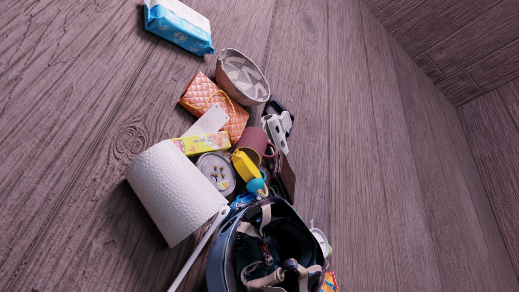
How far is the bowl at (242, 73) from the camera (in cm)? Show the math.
Edges: (217, 57), (267, 101)
Real size: about 18.1 cm
Apparent size = sqrt((267 - 217)^2 + (101 - 57)^2) = 67 px
Focal length: about 370 px
Distance = focal length * real size / apparent size = 370 * 18.1 / 67 = 100.0 cm
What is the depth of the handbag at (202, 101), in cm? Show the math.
Edges: (187, 85), (243, 130)
Real size: about 18.0 cm
Apparent size = sqrt((243 - 187)^2 + (130 - 85)^2) = 72 px
Distance = focal length * real size / apparent size = 370 * 18.0 / 72 = 92.5 cm
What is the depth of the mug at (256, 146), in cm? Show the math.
Edges: (243, 131), (275, 157)
Real size: about 10.5 cm
Apparent size = sqrt((275 - 243)^2 + (157 - 131)^2) = 41 px
Distance = focal length * real size / apparent size = 370 * 10.5 / 41 = 94.8 cm
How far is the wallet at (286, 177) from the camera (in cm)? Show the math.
Edges: (276, 158), (293, 203)
Real size: about 12.8 cm
Apparent size = sqrt((293 - 276)^2 + (203 - 158)^2) = 48 px
Distance = focal length * real size / apparent size = 370 * 12.8 / 48 = 98.7 cm
